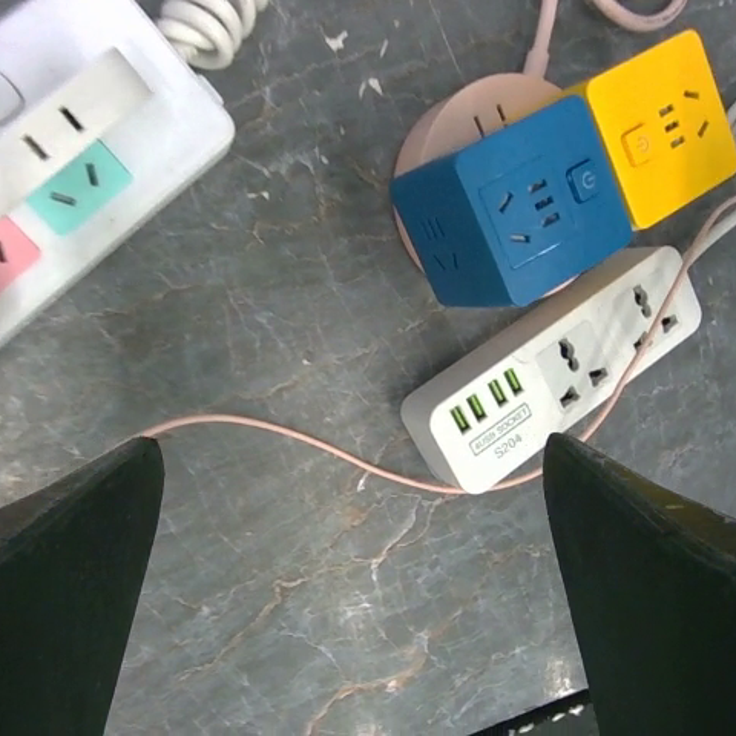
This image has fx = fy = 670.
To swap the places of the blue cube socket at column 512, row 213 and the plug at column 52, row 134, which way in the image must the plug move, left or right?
right
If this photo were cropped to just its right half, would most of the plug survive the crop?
no
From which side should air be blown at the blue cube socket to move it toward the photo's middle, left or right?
right
